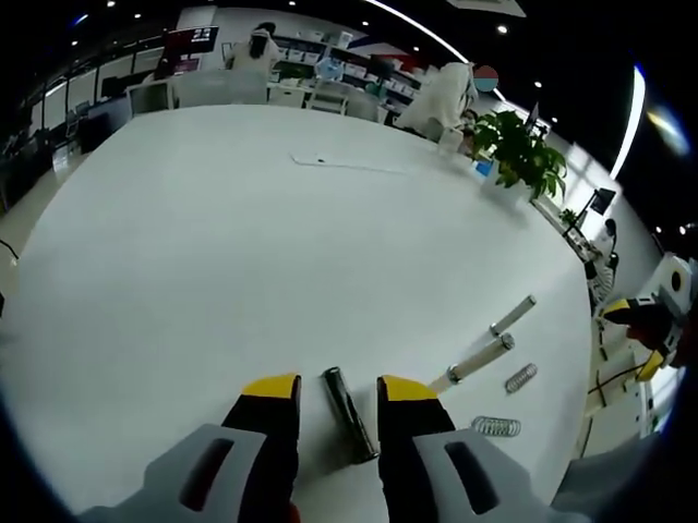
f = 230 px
If I drew a straight line from the point at (223, 284) to the pin seen at (351, 421), how long would it be? If it isn't there, say "null".
Looks like 124 millimetres.
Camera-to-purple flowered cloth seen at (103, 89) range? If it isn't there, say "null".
null
